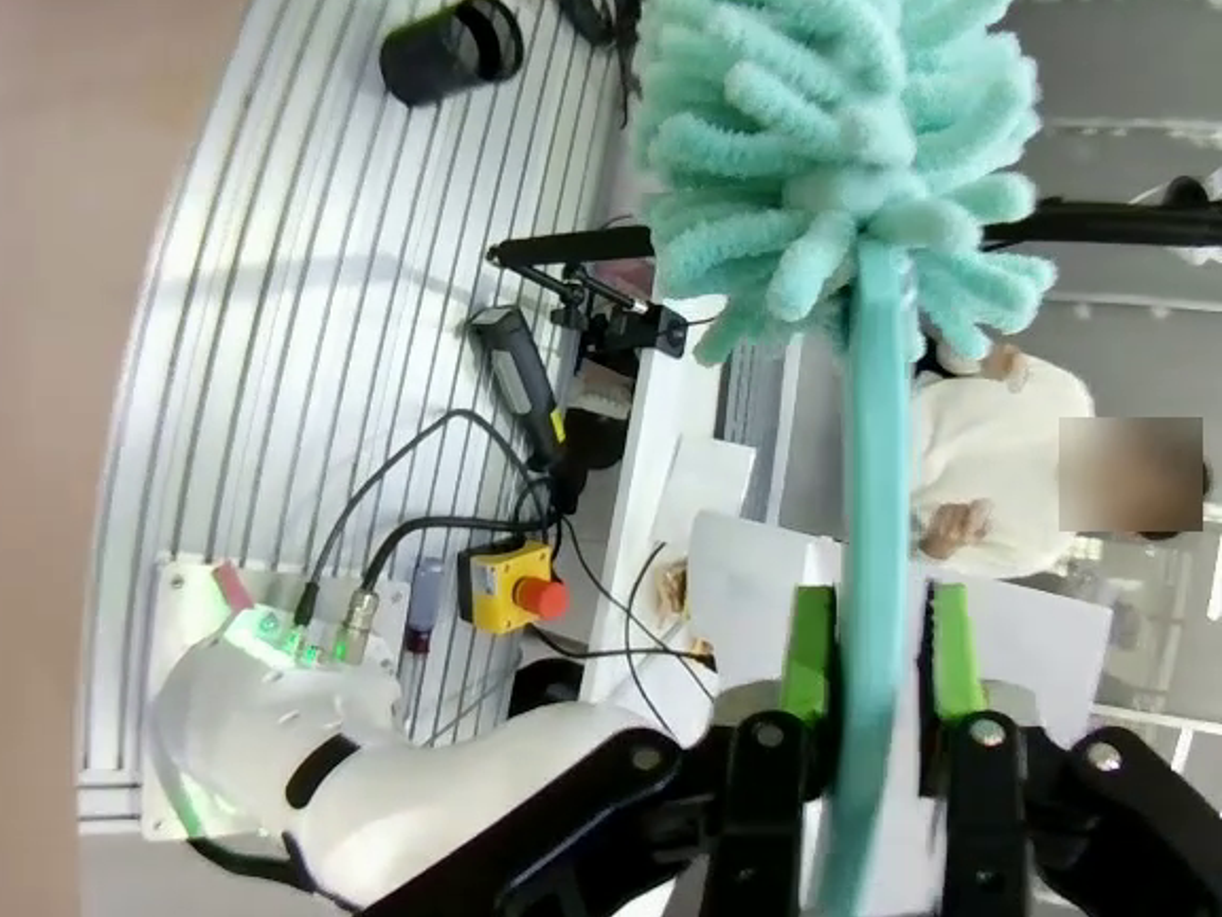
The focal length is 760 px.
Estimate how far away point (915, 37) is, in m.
0.122
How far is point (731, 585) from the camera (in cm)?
64.7
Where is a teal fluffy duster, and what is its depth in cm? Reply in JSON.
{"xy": [837, 104], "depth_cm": 11.7}
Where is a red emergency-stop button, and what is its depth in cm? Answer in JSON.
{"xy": [541, 598], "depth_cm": 68.1}
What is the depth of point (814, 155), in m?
0.120
